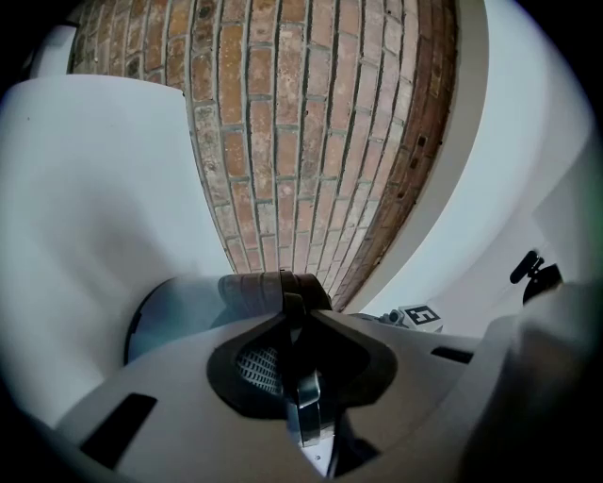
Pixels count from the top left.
Check whether the distance from the camera to the spot at pixel (405, 180) exceeds 300 millimetres.
Yes.
Check whether the distance from the camera to the spot at pixel (203, 170) exceeds 150 millimetres.
Yes.
Check whether the distance from the camera to the spot at pixel (362, 252) exceeds 1400 millimetres.
No.
Check whether the distance from the camera to the spot at pixel (419, 253) exceeds 1000 millimetres.
No.
Check whether the distance from the camera to the spot at pixel (236, 239) exceeds 240 millimetres.
Yes.
Check whether the distance from the camera to the spot at pixel (327, 124) exceeds 600 millimetres.
No.
What's the distance from my viewpoint to the spot at pixel (369, 140)? Answer in mm. Answer in a sentence.
The picture puts the spot at pixel (369, 140) at a depth of 295 millimetres.
need distance the spot at pixel (419, 253) to the spot at pixel (362, 252)
Answer in mm. Answer in a sentence.
Taking depth into account, the spot at pixel (419, 253) and the spot at pixel (362, 252) are 235 millimetres apart.
